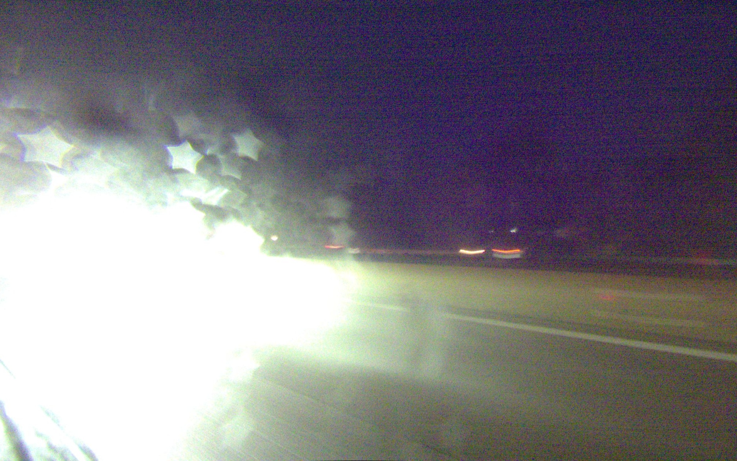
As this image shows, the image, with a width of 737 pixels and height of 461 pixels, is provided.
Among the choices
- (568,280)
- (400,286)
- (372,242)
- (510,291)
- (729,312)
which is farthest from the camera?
(372,242)

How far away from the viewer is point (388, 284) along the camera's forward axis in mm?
8844

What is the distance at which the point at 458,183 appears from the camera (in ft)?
150

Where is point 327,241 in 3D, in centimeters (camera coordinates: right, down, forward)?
(-335, 113, 3624)

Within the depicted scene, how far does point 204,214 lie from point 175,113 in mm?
2320

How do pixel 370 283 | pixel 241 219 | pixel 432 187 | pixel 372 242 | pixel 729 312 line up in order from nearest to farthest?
pixel 241 219 < pixel 729 312 < pixel 370 283 < pixel 372 242 < pixel 432 187

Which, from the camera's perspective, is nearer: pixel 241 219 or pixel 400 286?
pixel 241 219

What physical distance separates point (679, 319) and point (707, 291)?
50 cm

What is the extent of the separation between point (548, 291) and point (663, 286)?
1556 mm

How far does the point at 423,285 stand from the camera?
8.23 metres

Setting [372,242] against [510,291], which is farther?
[372,242]

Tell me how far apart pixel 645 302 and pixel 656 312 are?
0.18 meters

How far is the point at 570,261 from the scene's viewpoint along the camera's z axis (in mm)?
8959

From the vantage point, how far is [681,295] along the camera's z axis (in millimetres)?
5383

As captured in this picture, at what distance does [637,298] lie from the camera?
226 inches

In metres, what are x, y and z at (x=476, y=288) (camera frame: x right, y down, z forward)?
(2.20, 1.12, 7.43)

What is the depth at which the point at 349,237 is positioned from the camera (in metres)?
36.1

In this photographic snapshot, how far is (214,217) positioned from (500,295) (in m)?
5.47

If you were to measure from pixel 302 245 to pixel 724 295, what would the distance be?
3971cm

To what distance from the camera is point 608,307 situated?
19.5 feet

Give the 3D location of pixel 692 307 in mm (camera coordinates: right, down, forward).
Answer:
(4570, 1055, 5313)

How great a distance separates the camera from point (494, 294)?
7.14 metres

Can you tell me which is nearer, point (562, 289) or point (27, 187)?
point (27, 187)
